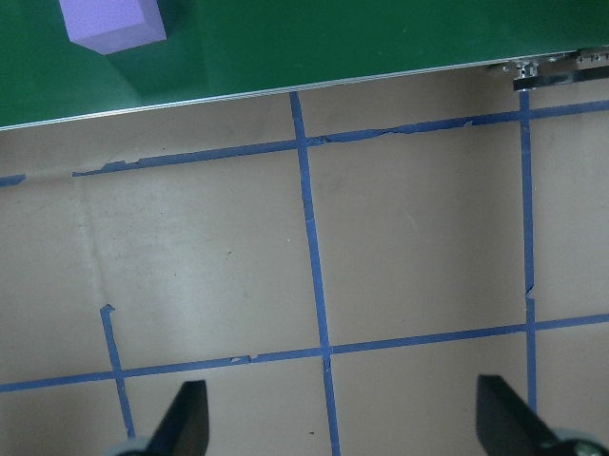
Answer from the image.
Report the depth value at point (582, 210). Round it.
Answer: Approx. 19 inches.
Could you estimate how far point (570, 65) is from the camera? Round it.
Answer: Approx. 17 inches.
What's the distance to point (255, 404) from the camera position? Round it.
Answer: Approx. 21 inches.
